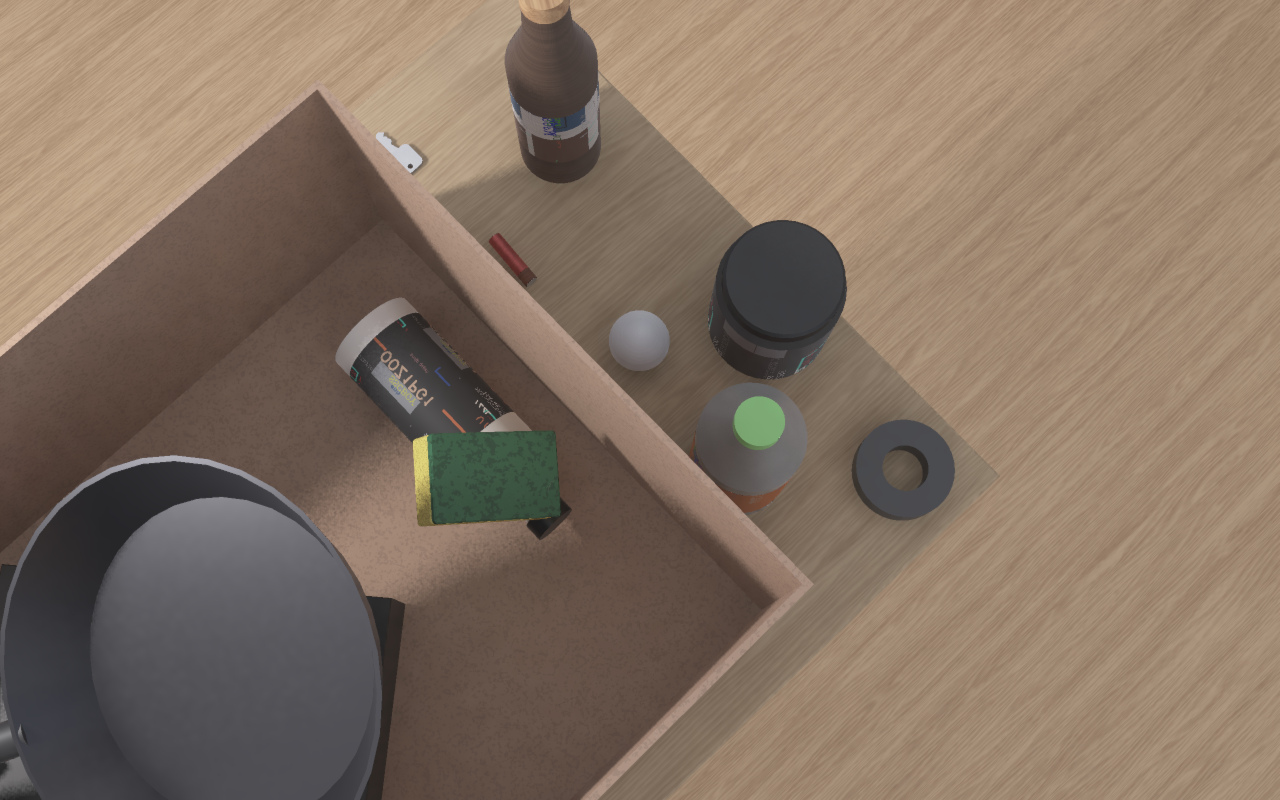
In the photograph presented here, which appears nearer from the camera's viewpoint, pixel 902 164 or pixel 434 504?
pixel 434 504

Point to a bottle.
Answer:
[750, 443]

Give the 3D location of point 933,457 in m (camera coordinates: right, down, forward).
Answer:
(0.204, 0.040, 0.942)

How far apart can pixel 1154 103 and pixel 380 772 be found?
1597mm

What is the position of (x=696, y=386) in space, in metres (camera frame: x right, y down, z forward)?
(0.040, -0.010, 0.971)

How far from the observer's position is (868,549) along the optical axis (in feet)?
3.11

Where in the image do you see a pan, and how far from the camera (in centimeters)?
(188,645), 77.3 centimeters

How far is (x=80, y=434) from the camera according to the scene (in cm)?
89.0

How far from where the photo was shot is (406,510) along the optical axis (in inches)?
37.25

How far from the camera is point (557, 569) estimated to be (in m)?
0.94

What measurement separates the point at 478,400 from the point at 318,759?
0.26m

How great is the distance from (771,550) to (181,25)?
161.2 centimetres

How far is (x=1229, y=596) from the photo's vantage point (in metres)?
1.85

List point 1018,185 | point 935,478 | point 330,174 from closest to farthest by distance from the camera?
point 330,174, point 935,478, point 1018,185

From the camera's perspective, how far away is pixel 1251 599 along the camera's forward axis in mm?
1845

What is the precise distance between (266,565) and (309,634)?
0.05 metres

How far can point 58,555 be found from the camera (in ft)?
2.51

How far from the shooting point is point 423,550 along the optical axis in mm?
940

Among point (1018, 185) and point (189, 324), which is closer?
point (189, 324)
